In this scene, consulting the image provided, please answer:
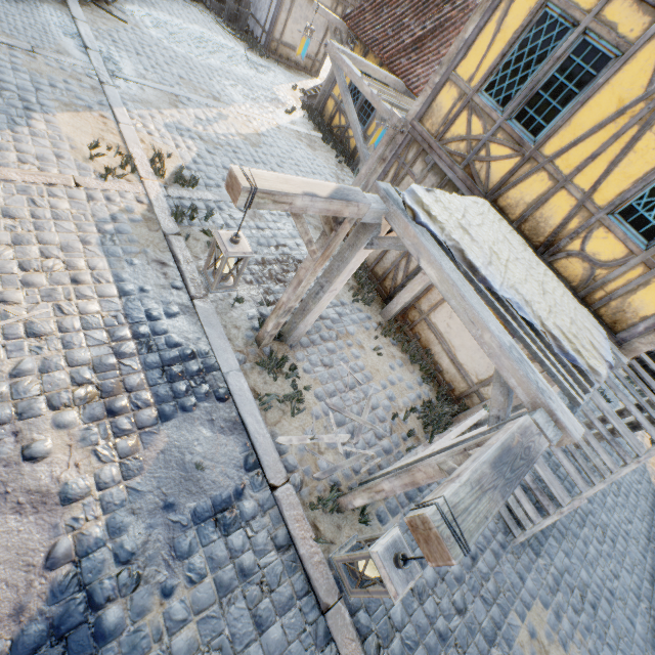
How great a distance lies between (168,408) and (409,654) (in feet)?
13.9

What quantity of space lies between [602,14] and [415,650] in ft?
28.3

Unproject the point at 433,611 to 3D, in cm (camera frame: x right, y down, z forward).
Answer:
(142, 381, 439)

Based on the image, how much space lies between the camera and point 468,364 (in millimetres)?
6656

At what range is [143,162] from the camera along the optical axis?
21.2ft

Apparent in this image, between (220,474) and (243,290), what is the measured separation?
3139 millimetres

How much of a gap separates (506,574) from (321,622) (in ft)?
11.2

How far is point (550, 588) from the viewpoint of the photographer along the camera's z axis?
5.56m

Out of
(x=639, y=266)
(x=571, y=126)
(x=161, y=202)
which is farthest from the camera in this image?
(x=161, y=202)

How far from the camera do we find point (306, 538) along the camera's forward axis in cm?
407

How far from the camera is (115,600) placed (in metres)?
3.03

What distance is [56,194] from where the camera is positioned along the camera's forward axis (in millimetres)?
5156

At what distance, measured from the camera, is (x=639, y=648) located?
5789 mm

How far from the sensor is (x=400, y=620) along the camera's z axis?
4.13 metres

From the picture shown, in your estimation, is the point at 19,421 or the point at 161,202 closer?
the point at 19,421

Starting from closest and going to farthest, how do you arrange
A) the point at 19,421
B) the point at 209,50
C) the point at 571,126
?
the point at 19,421, the point at 571,126, the point at 209,50

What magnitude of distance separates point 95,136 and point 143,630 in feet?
25.5

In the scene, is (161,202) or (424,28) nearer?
(161,202)

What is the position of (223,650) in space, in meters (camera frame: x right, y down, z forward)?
(-1.01, 3.15, 3.20)

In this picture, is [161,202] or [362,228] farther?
[161,202]

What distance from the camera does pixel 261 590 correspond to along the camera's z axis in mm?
3613

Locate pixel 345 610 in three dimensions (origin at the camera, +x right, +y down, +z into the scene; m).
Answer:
(0.21, 3.32, 3.85)

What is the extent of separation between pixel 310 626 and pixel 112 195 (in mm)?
6948
